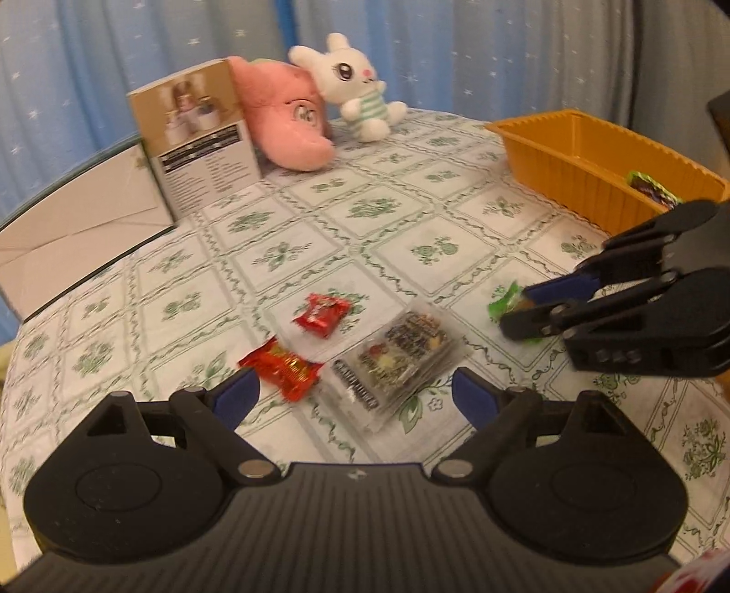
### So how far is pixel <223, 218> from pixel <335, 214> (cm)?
approx 14.1 cm

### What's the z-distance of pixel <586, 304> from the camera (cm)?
Somewhere near 13.1 cm.

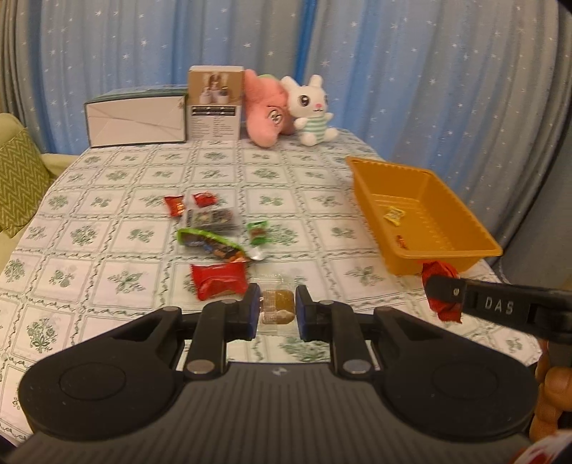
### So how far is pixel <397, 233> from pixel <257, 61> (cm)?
approx 68.3 cm

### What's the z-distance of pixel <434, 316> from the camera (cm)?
Somewhere near 29.0 cm.

